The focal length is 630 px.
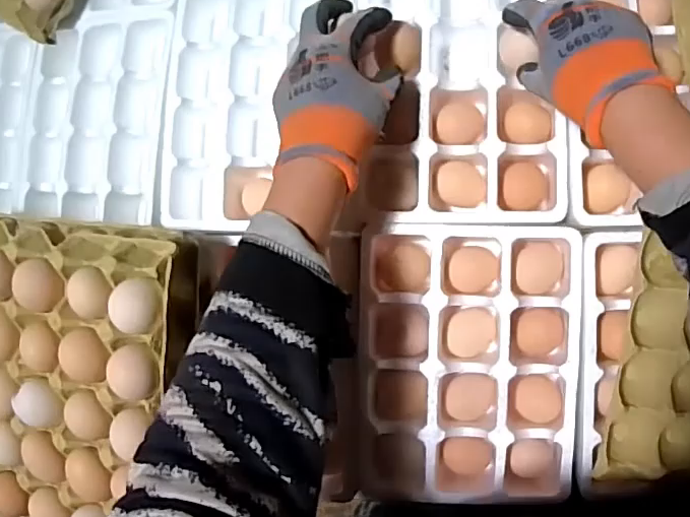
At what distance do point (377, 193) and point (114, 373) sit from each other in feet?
0.880

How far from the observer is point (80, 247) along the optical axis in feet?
1.523

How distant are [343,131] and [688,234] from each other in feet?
0.779

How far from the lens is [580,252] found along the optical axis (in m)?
0.486

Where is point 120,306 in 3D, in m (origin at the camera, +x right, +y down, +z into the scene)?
(-0.165, 0.038, 0.436)

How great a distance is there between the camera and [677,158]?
34.0 cm

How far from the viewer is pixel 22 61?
24.44 inches

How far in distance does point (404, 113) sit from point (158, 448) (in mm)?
347

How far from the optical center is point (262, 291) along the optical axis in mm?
405

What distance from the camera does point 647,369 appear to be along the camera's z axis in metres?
0.455

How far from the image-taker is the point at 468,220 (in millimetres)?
502

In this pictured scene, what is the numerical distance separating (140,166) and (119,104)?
0.229 feet

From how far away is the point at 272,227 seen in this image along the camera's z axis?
0.400m

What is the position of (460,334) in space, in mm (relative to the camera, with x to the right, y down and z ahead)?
(101, 68, 546)

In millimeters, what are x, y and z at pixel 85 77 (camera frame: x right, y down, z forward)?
(-282, -176, 600)

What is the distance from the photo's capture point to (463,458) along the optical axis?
547 mm
